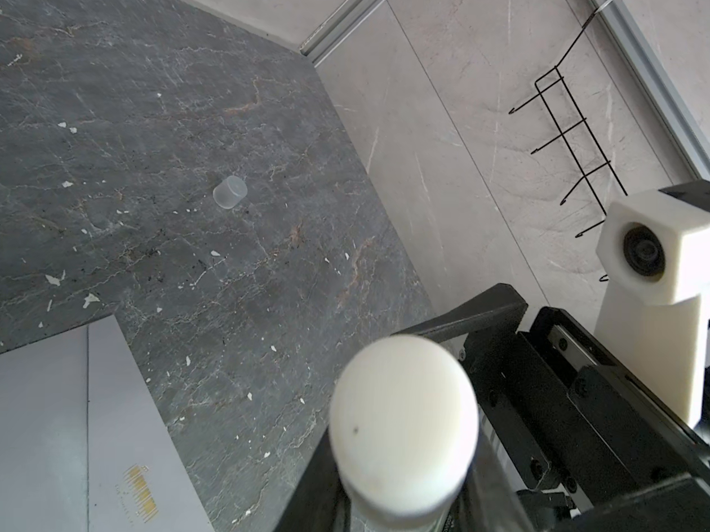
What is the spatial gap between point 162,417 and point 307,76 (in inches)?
23.05

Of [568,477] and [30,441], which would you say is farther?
[30,441]

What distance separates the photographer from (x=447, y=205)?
71.1cm

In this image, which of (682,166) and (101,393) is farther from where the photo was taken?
(682,166)

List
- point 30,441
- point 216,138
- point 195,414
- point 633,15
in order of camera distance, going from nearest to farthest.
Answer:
point 30,441
point 195,414
point 216,138
point 633,15

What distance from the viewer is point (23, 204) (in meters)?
0.29

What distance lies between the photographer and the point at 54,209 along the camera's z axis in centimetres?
30.7

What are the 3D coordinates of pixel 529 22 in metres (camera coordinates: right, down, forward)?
(0.295, -0.385, 0.570)

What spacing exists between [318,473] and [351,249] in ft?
1.63

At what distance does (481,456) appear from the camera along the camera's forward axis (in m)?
0.08

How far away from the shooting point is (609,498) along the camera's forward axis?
14.7 cm

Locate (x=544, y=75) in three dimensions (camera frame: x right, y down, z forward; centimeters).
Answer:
(32.1, -30.1, 57.5)

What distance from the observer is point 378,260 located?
0.62 m

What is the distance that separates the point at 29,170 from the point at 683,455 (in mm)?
413

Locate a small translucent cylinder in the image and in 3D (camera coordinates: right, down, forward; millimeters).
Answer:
(230, 193), at (-128, -73, 414)

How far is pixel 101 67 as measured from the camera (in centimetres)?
38.2

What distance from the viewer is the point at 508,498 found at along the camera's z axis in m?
0.07

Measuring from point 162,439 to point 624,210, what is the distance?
0.32 meters
